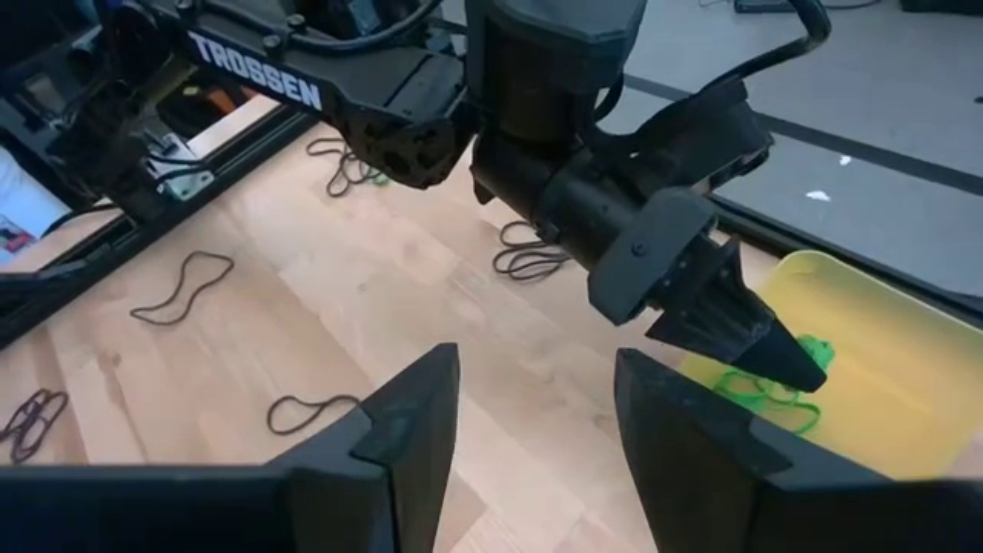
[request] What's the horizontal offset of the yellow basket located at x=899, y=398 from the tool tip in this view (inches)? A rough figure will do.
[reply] 10 in to the right.
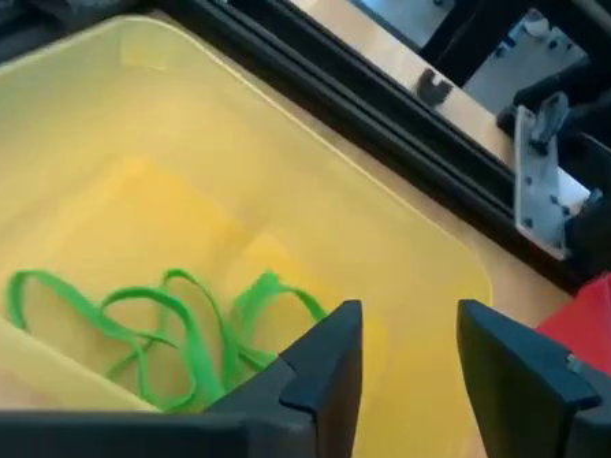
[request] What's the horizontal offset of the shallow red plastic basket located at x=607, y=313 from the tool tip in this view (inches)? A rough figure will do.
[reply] 5 in to the right.
